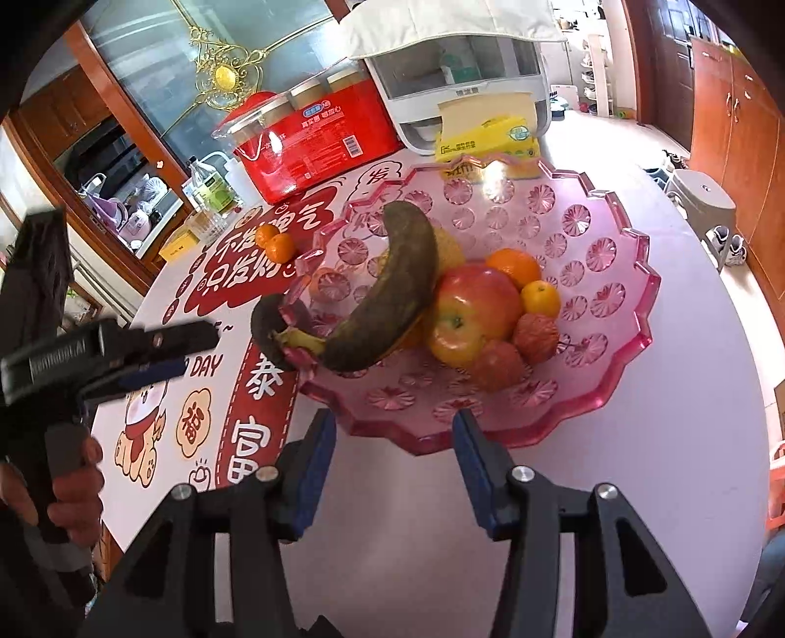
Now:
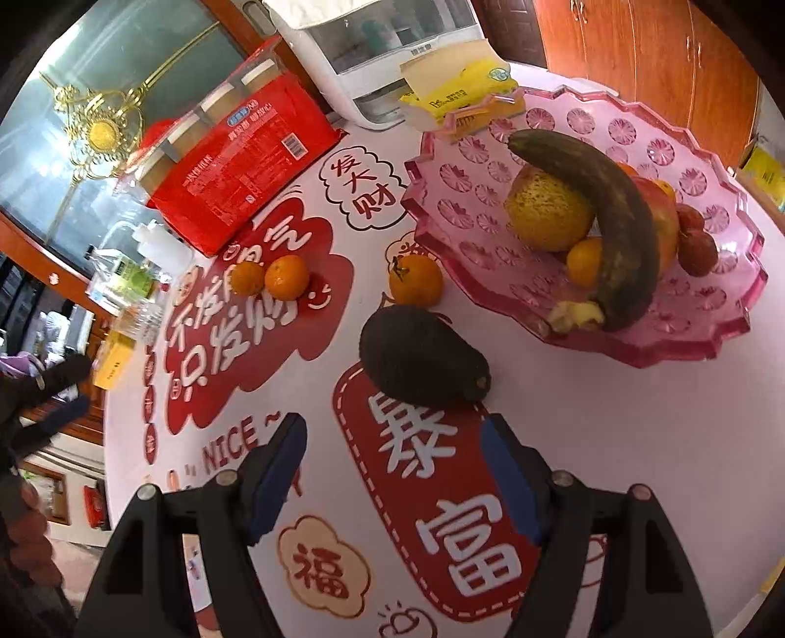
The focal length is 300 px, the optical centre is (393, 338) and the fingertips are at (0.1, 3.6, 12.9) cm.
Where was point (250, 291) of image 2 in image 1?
[263, 246]
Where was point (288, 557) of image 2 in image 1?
[187, 407]
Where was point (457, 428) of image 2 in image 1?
[282, 382]
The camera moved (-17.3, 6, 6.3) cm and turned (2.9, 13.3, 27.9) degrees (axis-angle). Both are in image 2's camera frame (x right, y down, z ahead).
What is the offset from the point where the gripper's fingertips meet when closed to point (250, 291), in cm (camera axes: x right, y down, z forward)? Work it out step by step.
In image 1: (263, 246)
Lens distortion: too large to triangulate
Depth: about 30.0 cm
Right of the camera: about -15.6 cm
Down from the camera: about -5.1 cm
From the fingertips = (right, down, depth) - fingertips = (-15.6, -5.1, 30.0) - (0.1, 3.6, 12.9) = (-15.7, -8.7, 17.1) cm
Between the fingers? no
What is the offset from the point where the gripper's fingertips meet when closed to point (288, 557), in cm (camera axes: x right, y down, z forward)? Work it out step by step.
In image 1: (187, 407)
Lens distortion: too large to triangulate
Depth: about 18.6 cm
Right of the camera: about -8.6 cm
Down from the camera: about 17.9 cm
From the fingertips = (right, down, depth) - fingertips = (-8.6, 17.9, 18.6) - (0.1, 3.6, 12.9) = (-8.7, 14.3, 5.7) cm
Between the fingers? no
